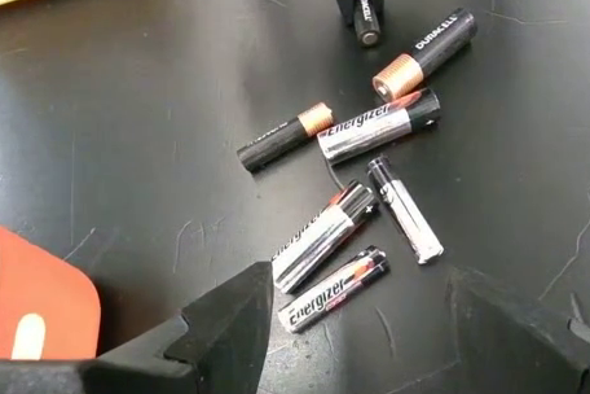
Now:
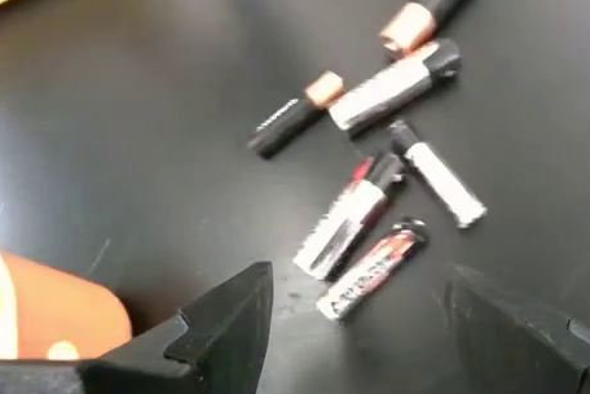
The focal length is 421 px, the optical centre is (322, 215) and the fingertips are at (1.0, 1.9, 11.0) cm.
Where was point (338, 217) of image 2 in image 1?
[310, 237]
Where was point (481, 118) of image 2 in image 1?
[452, 167]
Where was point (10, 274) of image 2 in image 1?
out of view
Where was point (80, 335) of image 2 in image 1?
[51, 312]
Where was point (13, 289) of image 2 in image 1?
out of view
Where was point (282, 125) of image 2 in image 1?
[272, 144]
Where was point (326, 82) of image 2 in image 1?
[318, 112]
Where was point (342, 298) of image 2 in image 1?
[300, 312]
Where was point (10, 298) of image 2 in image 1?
out of view
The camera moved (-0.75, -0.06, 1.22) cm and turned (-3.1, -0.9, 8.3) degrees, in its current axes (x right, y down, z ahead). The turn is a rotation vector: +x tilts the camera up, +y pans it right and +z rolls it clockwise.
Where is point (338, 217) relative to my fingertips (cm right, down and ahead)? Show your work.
Match in image 1: (310, 237)
Lens distortion: small
Corrected for the turn = (310, 237) rotated by (3.1, 0.9, -8.3) degrees = (318, 215)
Disparity in x = 318 - 338 = -20 px
Pixels from centre = 318 - 322 = -4 px
Depth = (focal length × move right - pixels from centre × move ahead) / disparity = (421 × (-0.75) - (-4) × 1.22) / (-20) = (-315.75 - (-4.88)) / (-20) = -310.87 / (-20) = 15.5 cm
Right of the camera = (x - centre x) × depth / focal length = (338 - 322) × 15.5 / 421 = 0.6 cm
Down from the camera = (y - centre y) × depth / focal length = (217 - 215) × 15.5 / 421 = 0.1 cm
Offset = (right, down, depth) - fingertips = (0.6, 0.1, 15.5) - (1.0, 1.9, 11.0) = (-0.4, -1.8, 4.5) cm
Between the fingers? no
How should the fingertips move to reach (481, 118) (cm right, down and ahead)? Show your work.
Match in image 1: (452, 167)
Lens distortion: small
Corrected for the turn = (452, 167) rotated by (3.1, 0.9, -8.3) degrees = (450, 124)
Disparity in x = 450 - 481 = -31 px
Pixels from centre = 450 - 322 = 128 px
Depth = (focal length × move right - pixels from centre × move ahead) / disparity = (421 × (-0.75) - 128 × 1.22) / (-31) = (-315.75 - 156.16) / (-31) = -471.91 / (-31) = 15.2 cm
Right of the camera = (x - centre x) × depth / focal length = (481 - 322) × 15.2 / 421 = 5.7 cm
Down from the camera = (y - centre y) × depth / focal length = (118 - 215) × 15.2 / 421 = -3.5 cm
Offset = (right, down, depth) - fingertips = (5.7, -3.5, 15.2) - (1.0, 1.9, 11.0) = (4.7, -5.4, 4.2) cm
Between the fingers? no
